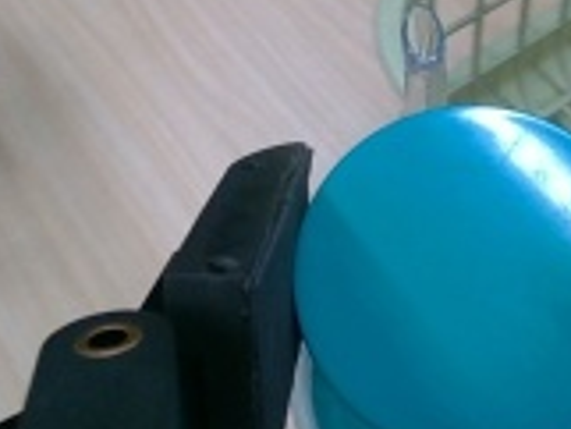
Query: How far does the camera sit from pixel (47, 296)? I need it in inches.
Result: 15.4 in
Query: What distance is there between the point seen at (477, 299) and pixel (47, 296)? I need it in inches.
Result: 13.5 in
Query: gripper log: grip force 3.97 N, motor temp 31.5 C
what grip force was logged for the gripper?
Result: 3.97 N
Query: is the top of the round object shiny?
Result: Yes, there's a bright glare on it.
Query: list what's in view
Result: A round blue lid-like object, a pale green basket or rack with a clear plastic loop by it, and black gripper parts on a wood-grain surface.
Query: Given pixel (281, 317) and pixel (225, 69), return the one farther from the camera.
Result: pixel (225, 69)
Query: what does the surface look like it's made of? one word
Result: Wood
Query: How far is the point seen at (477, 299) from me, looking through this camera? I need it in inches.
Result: 3.0 in
